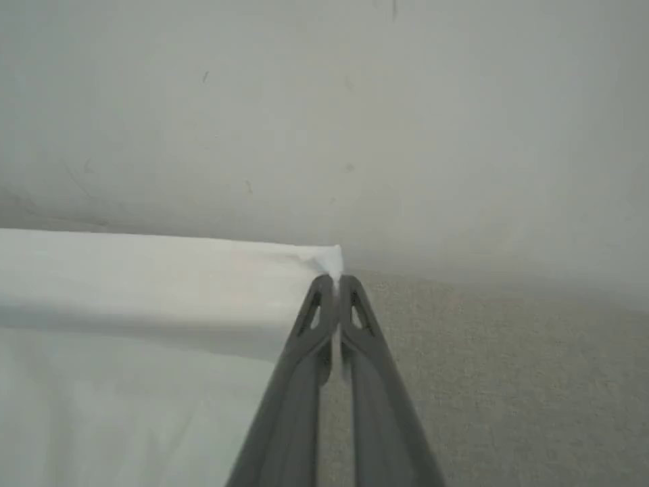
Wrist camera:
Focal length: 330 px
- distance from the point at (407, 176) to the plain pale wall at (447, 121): 3.0 inches
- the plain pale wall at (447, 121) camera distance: 13.2 inches
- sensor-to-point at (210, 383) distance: 8.5 inches
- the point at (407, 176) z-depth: 15.3 inches
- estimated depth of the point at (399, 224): 17.3 inches
